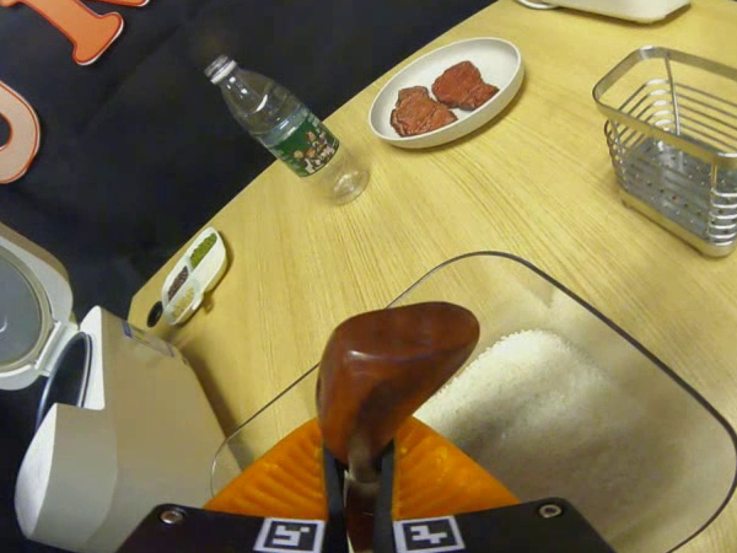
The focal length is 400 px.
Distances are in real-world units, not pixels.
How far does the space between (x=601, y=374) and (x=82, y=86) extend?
32.10 inches

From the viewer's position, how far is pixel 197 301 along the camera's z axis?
0.52 meters

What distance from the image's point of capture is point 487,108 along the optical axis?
1.090 feet

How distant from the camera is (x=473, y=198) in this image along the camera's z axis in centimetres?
32.1

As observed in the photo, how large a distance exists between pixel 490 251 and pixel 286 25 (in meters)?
0.55

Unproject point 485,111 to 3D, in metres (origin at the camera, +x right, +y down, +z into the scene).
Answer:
(0.115, -0.177, 0.334)

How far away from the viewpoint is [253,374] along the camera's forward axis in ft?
1.24

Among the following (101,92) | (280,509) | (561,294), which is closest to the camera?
(280,509)

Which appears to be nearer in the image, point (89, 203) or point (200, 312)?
point (200, 312)

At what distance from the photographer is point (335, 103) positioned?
65.1cm

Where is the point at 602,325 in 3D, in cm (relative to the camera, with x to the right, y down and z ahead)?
(13.5, 3.5, 19.8)

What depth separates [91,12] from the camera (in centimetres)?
37.3

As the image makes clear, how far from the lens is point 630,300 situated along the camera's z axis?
0.20 m

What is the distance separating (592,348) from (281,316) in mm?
299

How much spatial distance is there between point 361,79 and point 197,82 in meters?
0.29

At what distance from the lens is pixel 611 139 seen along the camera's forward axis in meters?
0.18

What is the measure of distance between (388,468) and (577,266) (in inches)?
7.74

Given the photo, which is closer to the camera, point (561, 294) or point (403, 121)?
point (561, 294)

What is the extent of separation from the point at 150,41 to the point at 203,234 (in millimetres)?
400

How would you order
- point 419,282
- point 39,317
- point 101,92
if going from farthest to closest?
point 101,92, point 39,317, point 419,282

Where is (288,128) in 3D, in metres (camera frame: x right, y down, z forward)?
(-0.076, -0.158, 0.343)

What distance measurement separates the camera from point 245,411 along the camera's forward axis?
0.36 m

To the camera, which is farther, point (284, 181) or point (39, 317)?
point (284, 181)
